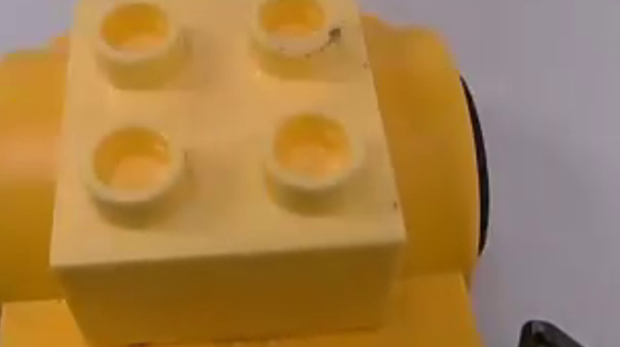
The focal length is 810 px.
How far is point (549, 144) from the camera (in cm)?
12.6
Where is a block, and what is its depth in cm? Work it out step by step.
Pixel: (230, 204)
Edge pixels: (57, 168), (387, 145)
Size in pixels = sqrt((387 - 57)^2 + (168 - 145)^2) = 331 px
Physical size ≈ 3.1 cm
Distance = focal length * physical size / size in pixels = 810 * 3.1 / 331 = 7.6 cm
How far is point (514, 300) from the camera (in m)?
0.110
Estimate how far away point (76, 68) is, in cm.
8.4
